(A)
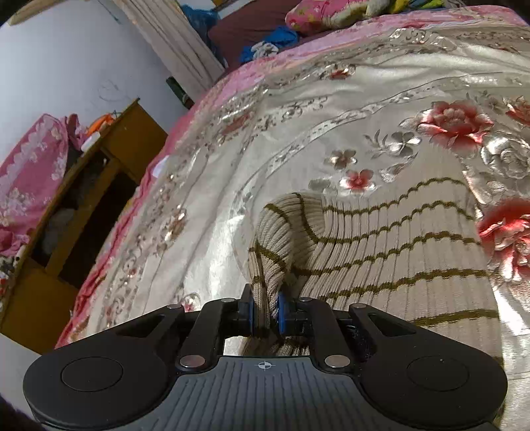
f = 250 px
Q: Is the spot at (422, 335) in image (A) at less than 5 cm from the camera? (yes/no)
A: no
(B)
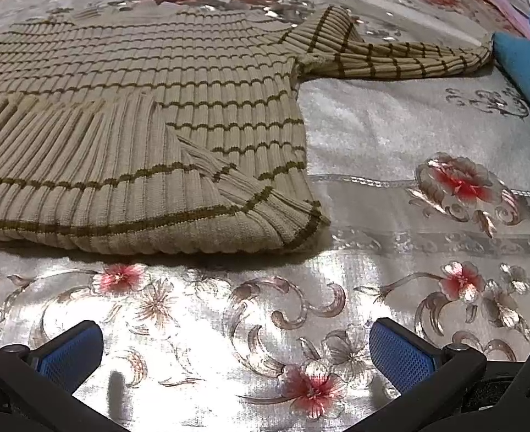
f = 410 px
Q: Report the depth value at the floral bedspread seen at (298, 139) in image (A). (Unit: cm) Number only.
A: 35.1
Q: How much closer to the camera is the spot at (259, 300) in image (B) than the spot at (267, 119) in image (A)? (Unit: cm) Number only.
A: 23.4
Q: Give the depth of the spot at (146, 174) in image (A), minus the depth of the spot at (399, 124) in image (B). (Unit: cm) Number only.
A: 40.4
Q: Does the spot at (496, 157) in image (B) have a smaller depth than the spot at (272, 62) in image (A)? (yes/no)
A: yes
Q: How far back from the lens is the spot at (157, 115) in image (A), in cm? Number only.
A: 178.3
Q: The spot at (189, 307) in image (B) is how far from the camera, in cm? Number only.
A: 18.6
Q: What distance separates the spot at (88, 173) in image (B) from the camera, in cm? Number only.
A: 20.9
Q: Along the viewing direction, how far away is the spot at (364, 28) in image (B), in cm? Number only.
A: 49.3
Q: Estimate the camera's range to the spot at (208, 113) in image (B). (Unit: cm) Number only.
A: 28.1
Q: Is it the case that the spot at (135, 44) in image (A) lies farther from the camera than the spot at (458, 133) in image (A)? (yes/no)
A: yes
